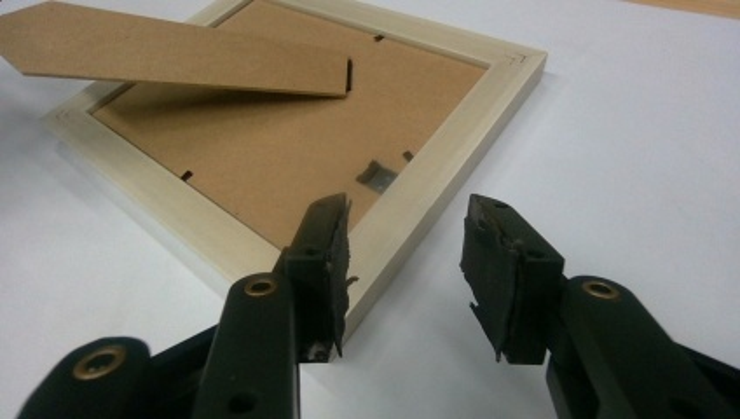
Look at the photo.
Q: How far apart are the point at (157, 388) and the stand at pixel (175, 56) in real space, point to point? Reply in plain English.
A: 197 mm
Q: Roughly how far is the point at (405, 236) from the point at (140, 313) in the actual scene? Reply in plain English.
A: It's about 130 mm.
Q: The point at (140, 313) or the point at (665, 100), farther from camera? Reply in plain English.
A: Farther: the point at (665, 100)
